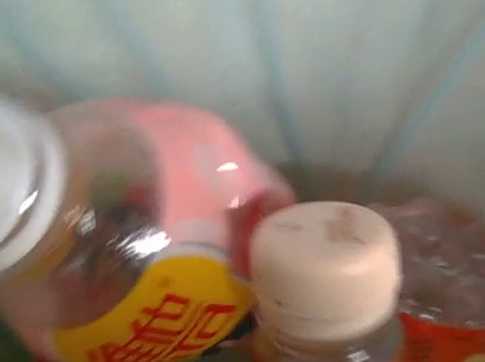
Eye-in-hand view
Which way, right or left in the image, would the cream cap seen at <326, 256> be shoved if the pink bottle seen at <103, 216> were pushed straight into it?
=> right
To avoid crossing, the arm entering from the image's left edge should take which object, the cream cap seen at <326, 256> or the pink bottle seen at <103, 216>?
=> the pink bottle
Bucketing x into two bins where bin 0 is the right half, which does the part of the light blue plastic bag seen at <408, 33> fall in, column 1 or column 0?
=> column 0
